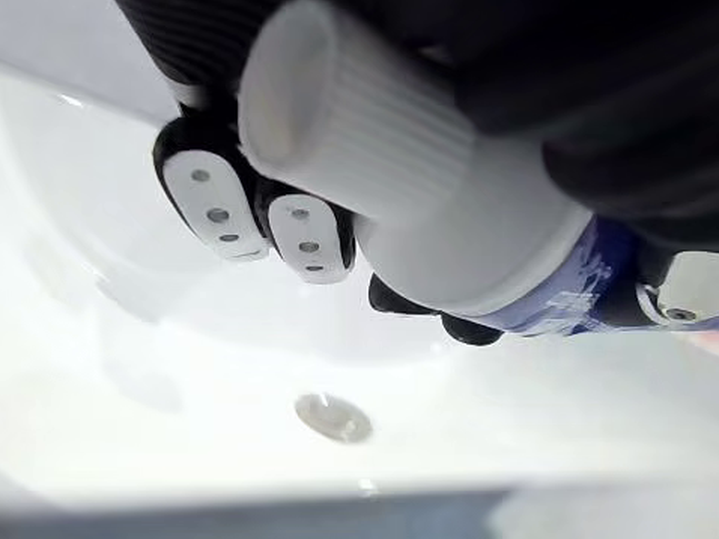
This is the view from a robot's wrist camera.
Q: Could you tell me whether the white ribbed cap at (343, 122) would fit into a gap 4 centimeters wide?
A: Yes.
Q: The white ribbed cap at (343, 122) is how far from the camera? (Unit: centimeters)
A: 5.9 centimeters.
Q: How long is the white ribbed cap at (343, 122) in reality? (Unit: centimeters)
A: 3.4 centimeters.
